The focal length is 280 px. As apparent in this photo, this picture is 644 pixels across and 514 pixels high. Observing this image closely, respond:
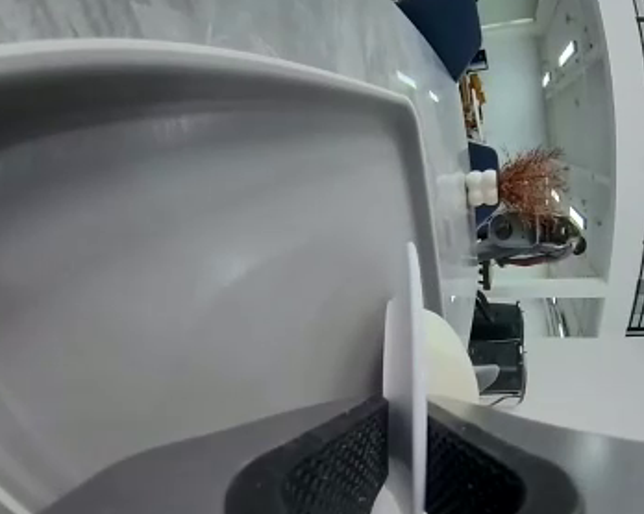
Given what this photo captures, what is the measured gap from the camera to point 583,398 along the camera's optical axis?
6.721ft

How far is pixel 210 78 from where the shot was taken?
78 mm

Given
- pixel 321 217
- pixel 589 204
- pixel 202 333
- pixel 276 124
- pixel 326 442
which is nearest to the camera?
pixel 326 442

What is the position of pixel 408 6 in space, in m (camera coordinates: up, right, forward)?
(0.411, 0.115, 0.350)

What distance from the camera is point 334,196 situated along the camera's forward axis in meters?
0.151

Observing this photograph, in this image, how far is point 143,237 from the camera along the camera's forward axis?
0.254 ft

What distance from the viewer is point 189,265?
0.089m

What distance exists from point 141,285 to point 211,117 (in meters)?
0.058

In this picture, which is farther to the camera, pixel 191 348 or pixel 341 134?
pixel 341 134

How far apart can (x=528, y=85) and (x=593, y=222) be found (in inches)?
115.18

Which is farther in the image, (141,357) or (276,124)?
(276,124)

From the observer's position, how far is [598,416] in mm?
1788

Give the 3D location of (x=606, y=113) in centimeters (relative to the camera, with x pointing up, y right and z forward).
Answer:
(191.8, 348.8, 216.7)

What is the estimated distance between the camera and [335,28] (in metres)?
0.168

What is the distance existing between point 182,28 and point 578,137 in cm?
524.7

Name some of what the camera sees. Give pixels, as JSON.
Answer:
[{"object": "tray", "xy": [130, 208]}]

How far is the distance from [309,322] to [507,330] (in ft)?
11.516

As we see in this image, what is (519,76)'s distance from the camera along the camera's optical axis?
12.555ft
